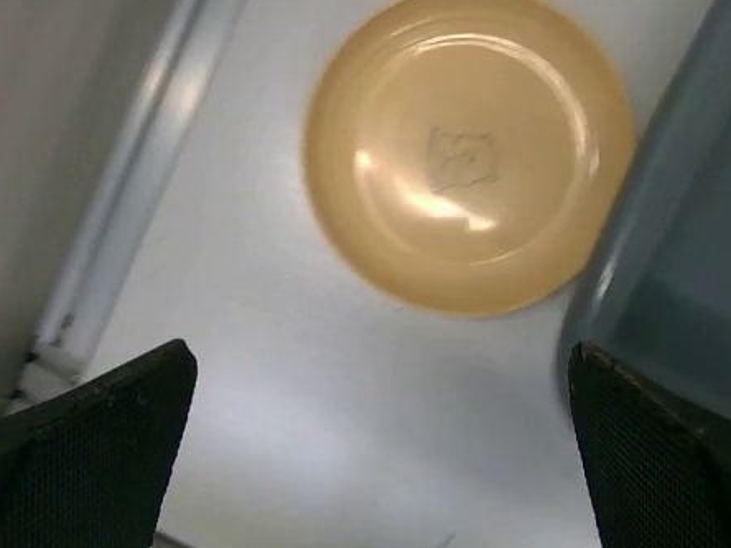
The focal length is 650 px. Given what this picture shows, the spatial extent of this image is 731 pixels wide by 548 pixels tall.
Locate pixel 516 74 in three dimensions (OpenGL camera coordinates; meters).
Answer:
(0.092, 0.122, -0.391)

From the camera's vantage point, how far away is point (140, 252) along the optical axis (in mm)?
435

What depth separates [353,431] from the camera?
425mm

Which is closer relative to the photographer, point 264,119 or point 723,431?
point 723,431

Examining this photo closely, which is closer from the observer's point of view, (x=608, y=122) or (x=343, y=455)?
(x=608, y=122)

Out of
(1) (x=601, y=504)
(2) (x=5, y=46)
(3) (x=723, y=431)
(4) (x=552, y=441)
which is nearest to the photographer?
(3) (x=723, y=431)

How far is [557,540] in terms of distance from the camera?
16.28 inches

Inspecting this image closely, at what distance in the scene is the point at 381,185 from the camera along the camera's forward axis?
0.407 m

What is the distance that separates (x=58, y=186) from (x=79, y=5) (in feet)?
0.388

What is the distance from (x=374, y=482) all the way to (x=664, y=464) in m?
0.355

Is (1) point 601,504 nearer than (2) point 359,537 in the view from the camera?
Yes

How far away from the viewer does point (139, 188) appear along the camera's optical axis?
43.4 centimetres

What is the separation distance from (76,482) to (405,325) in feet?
1.061

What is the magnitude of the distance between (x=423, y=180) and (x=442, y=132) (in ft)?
0.103

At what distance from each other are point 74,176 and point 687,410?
0.433 metres

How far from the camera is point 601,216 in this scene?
0.388m

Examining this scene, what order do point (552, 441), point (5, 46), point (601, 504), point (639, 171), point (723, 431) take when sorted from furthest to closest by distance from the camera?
point (552, 441), point (5, 46), point (639, 171), point (601, 504), point (723, 431)

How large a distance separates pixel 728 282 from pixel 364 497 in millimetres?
270

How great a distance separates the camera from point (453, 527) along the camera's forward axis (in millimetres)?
422

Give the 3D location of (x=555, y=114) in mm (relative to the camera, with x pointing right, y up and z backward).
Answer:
(116, 98, -389)

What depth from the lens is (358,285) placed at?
0.416 meters

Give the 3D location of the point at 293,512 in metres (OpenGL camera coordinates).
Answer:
(-0.048, -0.160, -0.435)

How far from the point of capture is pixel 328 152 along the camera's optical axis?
0.407m
